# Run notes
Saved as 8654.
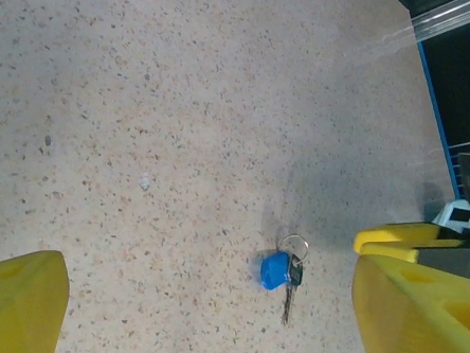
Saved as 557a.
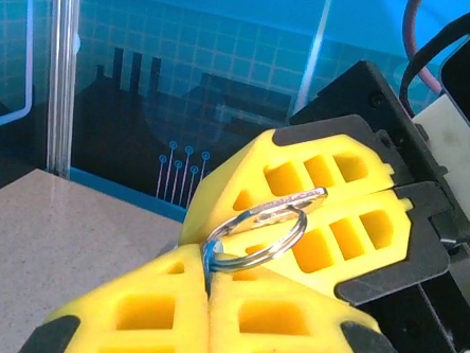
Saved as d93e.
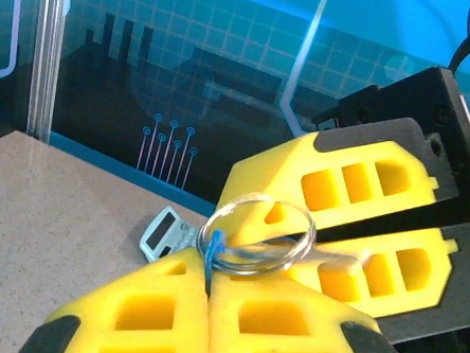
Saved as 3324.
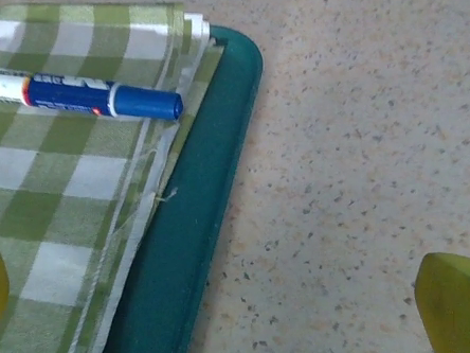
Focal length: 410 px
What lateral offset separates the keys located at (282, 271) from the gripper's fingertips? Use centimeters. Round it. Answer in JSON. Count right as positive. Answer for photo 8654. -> {"right_cm": 5}
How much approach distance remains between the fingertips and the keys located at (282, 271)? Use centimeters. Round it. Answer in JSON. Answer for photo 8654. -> {"result_cm": 15}
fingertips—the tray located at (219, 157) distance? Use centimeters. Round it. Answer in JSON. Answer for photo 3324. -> {"result_cm": 11}
